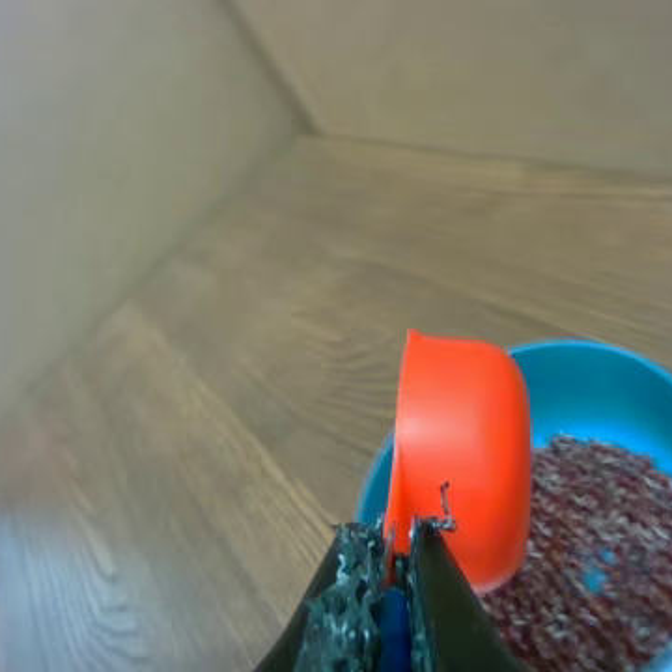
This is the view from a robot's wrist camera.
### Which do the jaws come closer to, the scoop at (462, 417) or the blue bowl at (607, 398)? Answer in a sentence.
It's the scoop that's closer.

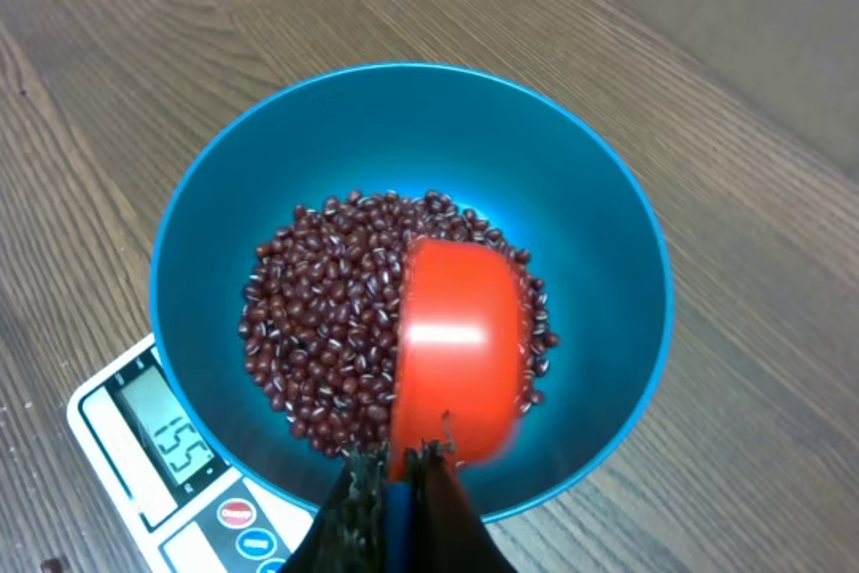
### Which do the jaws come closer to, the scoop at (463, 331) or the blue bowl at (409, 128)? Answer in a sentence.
It's the scoop that's closer.

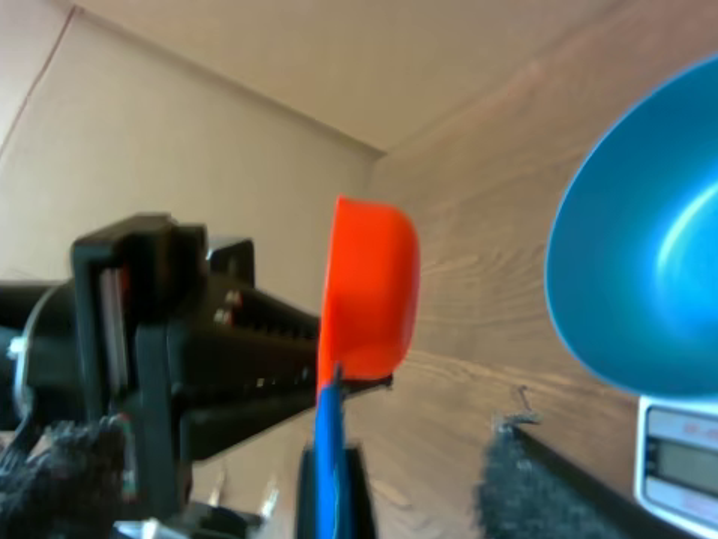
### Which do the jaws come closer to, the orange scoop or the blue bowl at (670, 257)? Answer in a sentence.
It's the orange scoop that's closer.

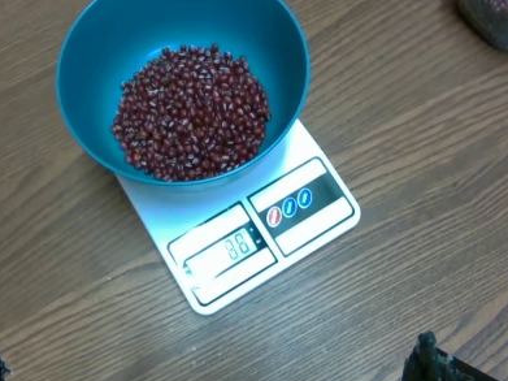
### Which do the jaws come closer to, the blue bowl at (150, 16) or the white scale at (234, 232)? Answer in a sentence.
It's the white scale that's closer.

